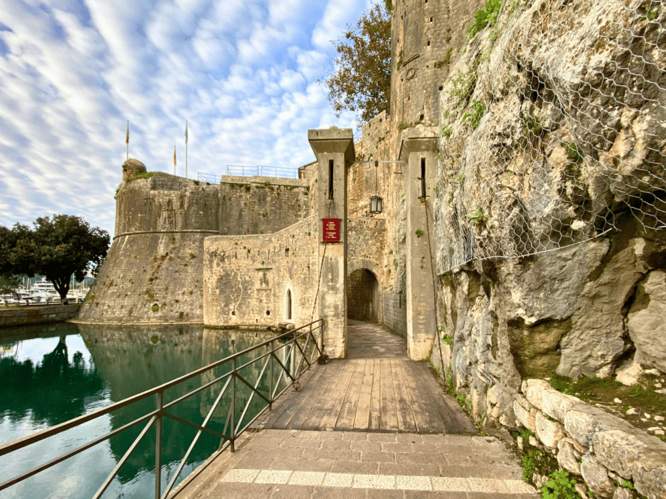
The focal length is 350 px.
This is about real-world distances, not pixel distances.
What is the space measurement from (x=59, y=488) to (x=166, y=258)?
18.2m

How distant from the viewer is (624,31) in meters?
1.89

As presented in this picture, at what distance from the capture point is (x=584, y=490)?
2082 millimetres

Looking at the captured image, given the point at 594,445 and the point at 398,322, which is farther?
the point at 398,322

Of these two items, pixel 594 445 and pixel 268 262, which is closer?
pixel 594 445

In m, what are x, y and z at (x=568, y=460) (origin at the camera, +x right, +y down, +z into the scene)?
(1.50, 1.34, 2.22)

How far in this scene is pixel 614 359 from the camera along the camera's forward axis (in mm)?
2404

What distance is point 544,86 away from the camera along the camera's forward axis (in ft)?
8.50

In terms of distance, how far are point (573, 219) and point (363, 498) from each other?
2.46m

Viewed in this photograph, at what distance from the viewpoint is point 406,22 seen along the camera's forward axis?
13749 millimetres

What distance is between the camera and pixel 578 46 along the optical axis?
84.9 inches

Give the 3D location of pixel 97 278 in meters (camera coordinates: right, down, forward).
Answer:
(-15.55, 1.93, 23.13)

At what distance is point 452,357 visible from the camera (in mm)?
4750

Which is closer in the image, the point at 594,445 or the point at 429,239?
the point at 594,445

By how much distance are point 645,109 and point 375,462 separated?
3.08 meters

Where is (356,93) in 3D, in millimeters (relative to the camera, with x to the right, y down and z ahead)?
(1369, -8929, 19952)

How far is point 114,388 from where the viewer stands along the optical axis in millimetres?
10236

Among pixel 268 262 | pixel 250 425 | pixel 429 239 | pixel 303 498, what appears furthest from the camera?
pixel 268 262

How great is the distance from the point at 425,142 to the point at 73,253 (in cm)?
2612

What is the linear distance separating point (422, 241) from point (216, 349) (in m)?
10.6

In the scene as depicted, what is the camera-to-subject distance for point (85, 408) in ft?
28.6

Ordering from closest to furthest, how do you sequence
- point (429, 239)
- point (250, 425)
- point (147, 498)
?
point (250, 425), point (147, 498), point (429, 239)

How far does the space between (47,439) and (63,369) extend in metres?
5.71
